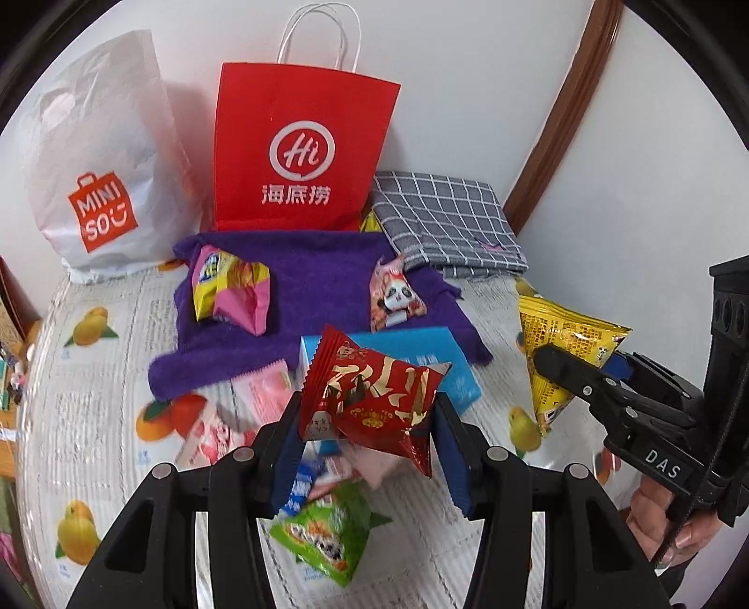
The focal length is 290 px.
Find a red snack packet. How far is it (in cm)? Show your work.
Location: (375, 398)
Edge pixels: (305, 379), (430, 416)
Apparent span = √((430 − 305)² + (416 − 379)²) = 130 px
Actual span ≈ 5.1 cm
Depth = focal length × actual span / apparent span = 290 × 5.1 / 130 = 11.4 cm
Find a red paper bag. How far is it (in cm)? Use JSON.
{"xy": [300, 134], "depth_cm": 29.2}
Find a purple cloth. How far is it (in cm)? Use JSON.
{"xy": [321, 273], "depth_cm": 39.2}
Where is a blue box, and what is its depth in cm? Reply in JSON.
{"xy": [425, 345], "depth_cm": 27.1}
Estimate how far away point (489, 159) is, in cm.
54.3
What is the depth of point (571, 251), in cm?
56.4
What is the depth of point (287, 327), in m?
0.314
